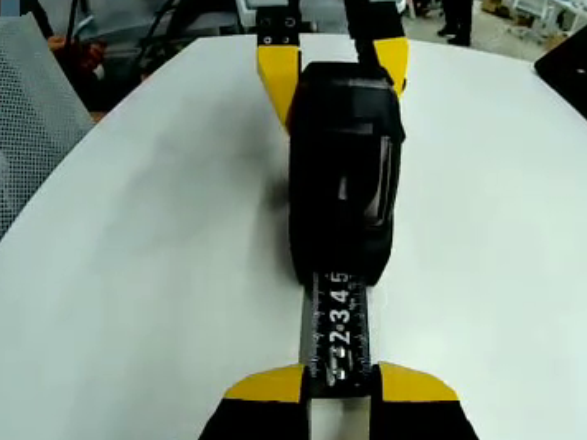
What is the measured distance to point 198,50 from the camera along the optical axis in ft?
1.463

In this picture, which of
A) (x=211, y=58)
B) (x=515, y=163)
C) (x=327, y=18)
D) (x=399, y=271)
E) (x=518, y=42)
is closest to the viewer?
(x=399, y=271)

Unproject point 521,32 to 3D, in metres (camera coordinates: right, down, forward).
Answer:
(2.877, -2.414, 3.296)

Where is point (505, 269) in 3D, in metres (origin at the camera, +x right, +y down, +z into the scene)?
(0.114, 0.029, 0.164)

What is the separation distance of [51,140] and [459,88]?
42.1 cm

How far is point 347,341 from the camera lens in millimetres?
127

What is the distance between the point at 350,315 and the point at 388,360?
0.027m

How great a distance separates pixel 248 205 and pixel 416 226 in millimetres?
100

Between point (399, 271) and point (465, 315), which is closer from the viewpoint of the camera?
point (465, 315)

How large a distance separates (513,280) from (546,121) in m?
0.237

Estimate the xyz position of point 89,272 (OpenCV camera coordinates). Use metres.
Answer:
(-0.116, 0.031, 0.173)

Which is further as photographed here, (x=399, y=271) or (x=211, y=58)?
(x=211, y=58)

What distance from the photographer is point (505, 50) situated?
8.577 feet

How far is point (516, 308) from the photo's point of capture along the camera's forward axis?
146mm

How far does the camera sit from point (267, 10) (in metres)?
0.155

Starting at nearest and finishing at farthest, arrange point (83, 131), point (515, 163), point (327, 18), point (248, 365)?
point (248, 365) → point (515, 163) → point (83, 131) → point (327, 18)

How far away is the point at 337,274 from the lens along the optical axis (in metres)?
0.151

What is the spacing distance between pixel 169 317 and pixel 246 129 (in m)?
0.170

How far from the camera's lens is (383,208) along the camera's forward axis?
13.7 centimetres

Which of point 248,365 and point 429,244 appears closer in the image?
point 248,365

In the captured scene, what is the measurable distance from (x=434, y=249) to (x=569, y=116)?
0.995 feet

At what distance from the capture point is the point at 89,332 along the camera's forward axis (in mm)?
147

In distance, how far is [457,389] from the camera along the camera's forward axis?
0.123 metres
